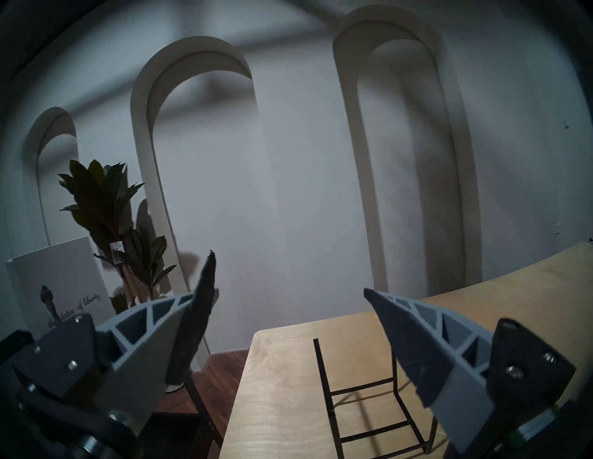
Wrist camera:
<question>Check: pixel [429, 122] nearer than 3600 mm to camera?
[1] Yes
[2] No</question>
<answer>[1] Yes</answer>
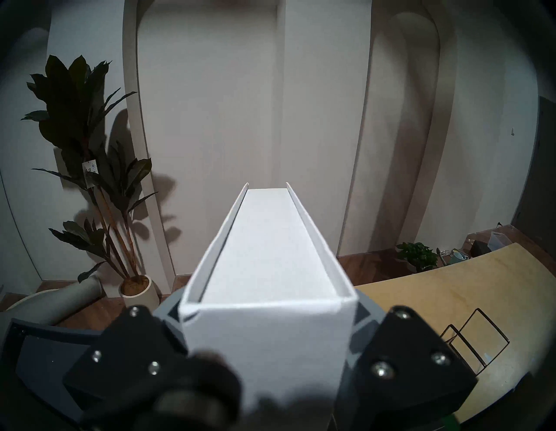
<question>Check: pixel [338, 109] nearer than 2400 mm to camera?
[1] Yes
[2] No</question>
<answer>[1] Yes</answer>
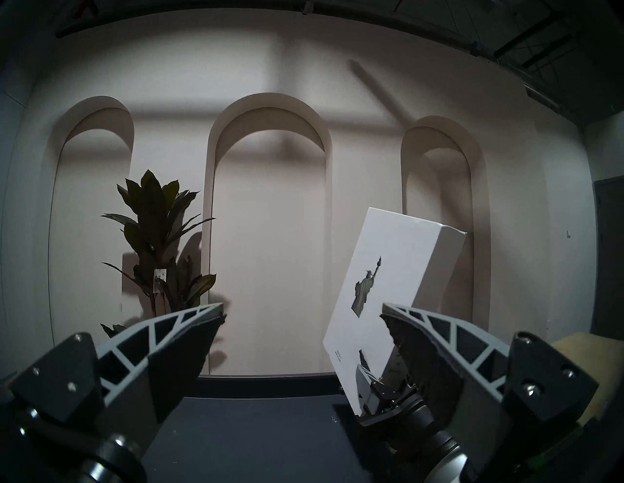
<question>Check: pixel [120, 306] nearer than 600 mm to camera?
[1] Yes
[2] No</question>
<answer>[2] No</answer>
